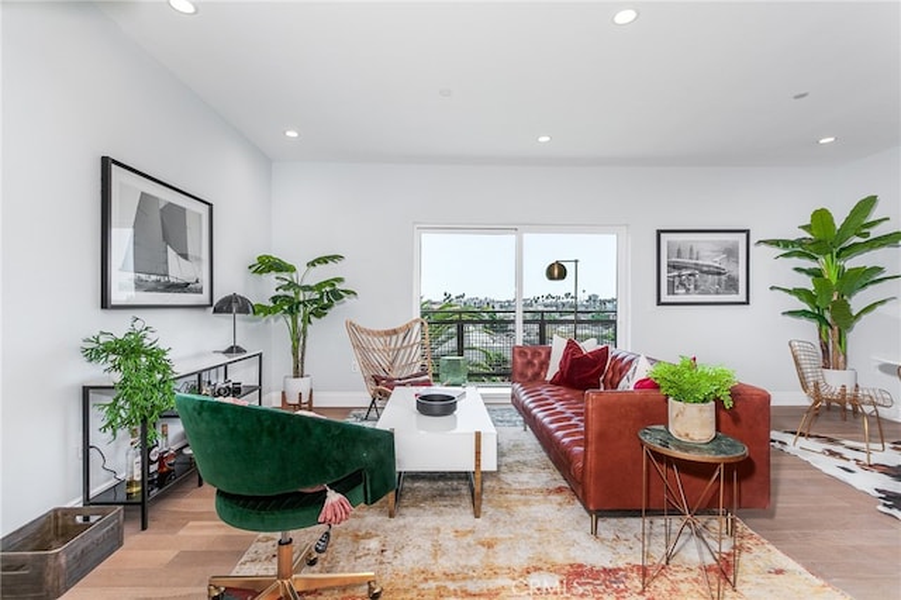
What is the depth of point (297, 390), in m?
4.191
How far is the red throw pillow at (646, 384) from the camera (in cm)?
225.1
